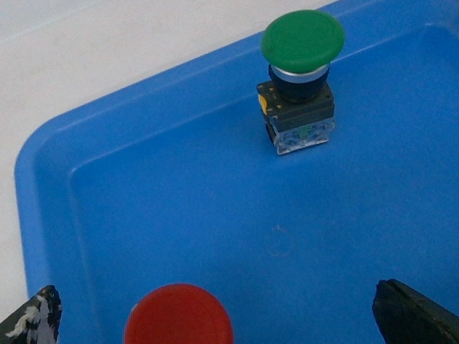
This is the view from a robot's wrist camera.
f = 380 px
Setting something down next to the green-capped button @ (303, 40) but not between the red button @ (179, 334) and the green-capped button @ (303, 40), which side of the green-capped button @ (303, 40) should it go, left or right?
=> right
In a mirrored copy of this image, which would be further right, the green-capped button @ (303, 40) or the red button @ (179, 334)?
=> the red button
